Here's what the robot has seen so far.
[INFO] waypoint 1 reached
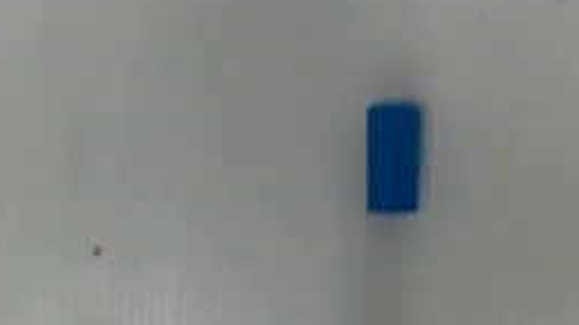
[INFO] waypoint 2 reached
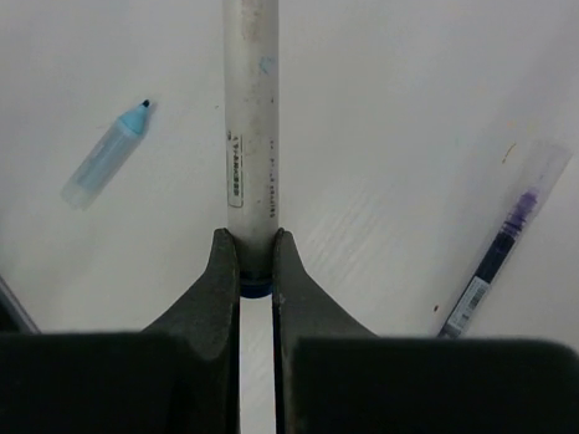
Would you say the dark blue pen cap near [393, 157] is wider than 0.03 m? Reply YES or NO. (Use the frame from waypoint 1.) NO
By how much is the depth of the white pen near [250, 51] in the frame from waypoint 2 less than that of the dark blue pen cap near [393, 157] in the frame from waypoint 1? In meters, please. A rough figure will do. 0.12 m
